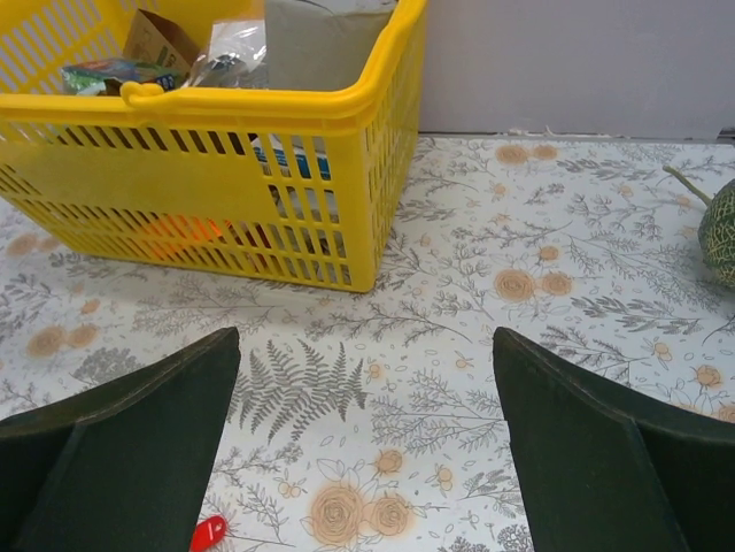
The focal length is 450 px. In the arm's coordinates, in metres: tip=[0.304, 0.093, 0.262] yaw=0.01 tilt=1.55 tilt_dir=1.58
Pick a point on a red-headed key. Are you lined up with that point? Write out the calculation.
Red-headed key: pixel (210, 531)
Where the gripper would land, going straight down: (411, 508)
Error right in the picture: about -0.155 m
Error up in the picture: about -0.013 m
Picture right, in the arm's axes = (cos(yaw), sin(yaw)) = (cos(0.01), sin(0.01)) = (1.000, 0.010)
Picture up, in the arm's axes = (-sin(yaw), cos(yaw)) = (-0.010, 1.000)
Move = error right * picture right + error up * picture up = -0.155 * (1.000, 0.010) + (-0.013) * (-0.010, 1.000) = (-0.155, -0.015) m
Target = tip + move = (0.304, 0.093) + (-0.155, -0.015) = (0.149, 0.078) m
Distance to move = sqrt((-0.155)^2 + (-0.015)^2) = 0.156 m
Lined up (within 0.02 m)? 0.156 >= 0.02, so no
